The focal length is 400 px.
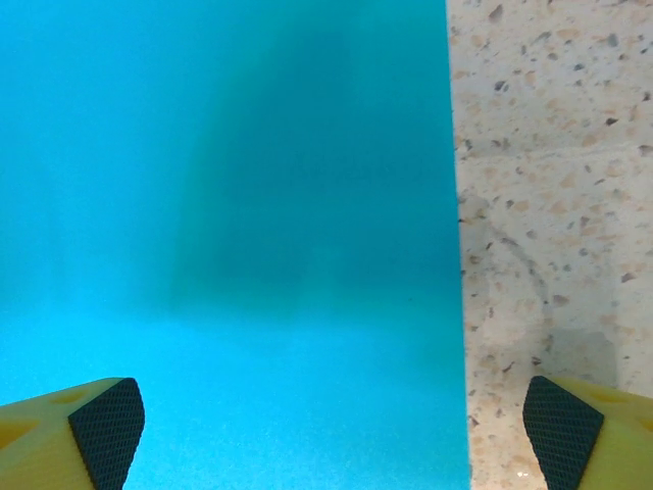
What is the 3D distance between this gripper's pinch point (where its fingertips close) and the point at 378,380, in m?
0.019

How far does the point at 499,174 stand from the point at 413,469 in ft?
0.264

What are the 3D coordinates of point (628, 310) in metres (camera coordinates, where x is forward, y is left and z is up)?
(0.093, -0.071, -0.015)

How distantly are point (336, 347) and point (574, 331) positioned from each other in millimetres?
60

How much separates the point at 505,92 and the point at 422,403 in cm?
8.2

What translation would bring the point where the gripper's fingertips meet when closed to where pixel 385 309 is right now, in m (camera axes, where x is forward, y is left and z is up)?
(0.014, -0.014, 0.018)

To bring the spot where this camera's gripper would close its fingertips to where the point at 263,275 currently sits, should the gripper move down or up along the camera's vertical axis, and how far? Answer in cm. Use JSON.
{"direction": "up", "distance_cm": 2.7}

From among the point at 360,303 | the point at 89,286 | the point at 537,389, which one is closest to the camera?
the point at 537,389

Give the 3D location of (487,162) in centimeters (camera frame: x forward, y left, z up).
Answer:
(10.0, -4.0, 2.2)

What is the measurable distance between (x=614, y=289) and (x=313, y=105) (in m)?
0.089

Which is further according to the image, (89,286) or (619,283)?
(89,286)

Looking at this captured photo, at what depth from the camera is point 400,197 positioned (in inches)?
4.14

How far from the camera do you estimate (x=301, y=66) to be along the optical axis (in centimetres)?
11.1

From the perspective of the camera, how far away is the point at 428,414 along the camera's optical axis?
0.344 feet

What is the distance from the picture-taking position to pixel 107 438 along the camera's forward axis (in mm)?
80

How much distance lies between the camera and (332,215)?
11.0 cm

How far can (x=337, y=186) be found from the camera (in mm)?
109

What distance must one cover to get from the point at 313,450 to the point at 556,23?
12.7 centimetres

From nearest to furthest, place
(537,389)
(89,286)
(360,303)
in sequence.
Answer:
(537,389) < (360,303) < (89,286)

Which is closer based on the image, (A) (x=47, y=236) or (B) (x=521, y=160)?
(B) (x=521, y=160)

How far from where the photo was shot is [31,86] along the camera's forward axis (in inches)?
5.22

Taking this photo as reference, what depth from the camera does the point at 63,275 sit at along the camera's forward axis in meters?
0.131

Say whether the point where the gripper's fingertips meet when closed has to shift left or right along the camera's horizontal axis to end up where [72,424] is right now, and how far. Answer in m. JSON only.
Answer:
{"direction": "left", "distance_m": 0.046}

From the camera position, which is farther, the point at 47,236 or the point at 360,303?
the point at 47,236

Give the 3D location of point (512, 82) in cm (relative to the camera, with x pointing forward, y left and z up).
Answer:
(9.8, -4.6, 4.1)

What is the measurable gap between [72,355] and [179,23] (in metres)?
0.111

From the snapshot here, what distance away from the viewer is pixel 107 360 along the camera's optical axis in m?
0.128
